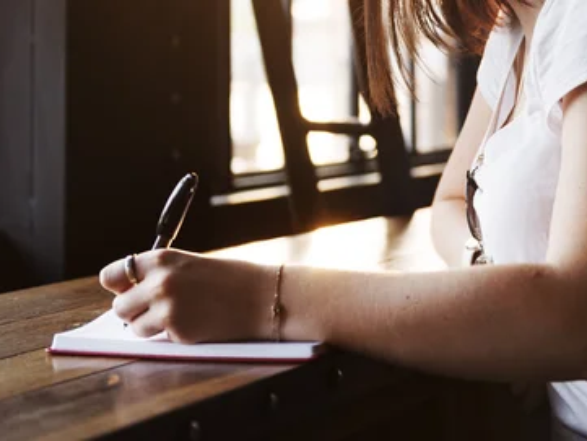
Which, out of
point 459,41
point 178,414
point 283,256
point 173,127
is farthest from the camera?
point 173,127

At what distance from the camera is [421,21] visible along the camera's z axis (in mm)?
1394

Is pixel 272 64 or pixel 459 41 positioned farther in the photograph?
pixel 272 64

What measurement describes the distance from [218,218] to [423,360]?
55.7 inches

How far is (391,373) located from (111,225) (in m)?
1.06

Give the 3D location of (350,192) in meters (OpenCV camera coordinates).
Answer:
(0.15, -0.07, 2.95)

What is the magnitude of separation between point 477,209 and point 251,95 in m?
1.64

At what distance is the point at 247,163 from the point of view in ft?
9.16

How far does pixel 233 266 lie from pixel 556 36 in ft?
1.27

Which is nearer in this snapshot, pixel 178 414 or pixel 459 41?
pixel 178 414

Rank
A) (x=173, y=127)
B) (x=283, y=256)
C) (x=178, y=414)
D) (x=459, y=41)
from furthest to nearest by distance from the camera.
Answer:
(x=173, y=127) > (x=283, y=256) > (x=459, y=41) > (x=178, y=414)

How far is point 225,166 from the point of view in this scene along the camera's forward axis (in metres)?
2.62

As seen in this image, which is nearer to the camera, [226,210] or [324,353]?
[324,353]

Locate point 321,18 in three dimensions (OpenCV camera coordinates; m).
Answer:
(0.08, -0.57, 3.09)

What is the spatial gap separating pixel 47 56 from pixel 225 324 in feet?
3.31

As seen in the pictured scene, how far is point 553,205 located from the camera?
3.50ft

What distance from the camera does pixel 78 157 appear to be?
1.96 m

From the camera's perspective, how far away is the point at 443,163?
11.7 ft

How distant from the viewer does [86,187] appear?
1986 mm

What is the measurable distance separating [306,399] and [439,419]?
0.41 metres

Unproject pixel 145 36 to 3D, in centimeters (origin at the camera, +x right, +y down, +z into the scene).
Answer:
(-28, -35, 208)

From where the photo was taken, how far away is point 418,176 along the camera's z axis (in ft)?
10.7

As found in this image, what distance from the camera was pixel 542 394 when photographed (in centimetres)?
136
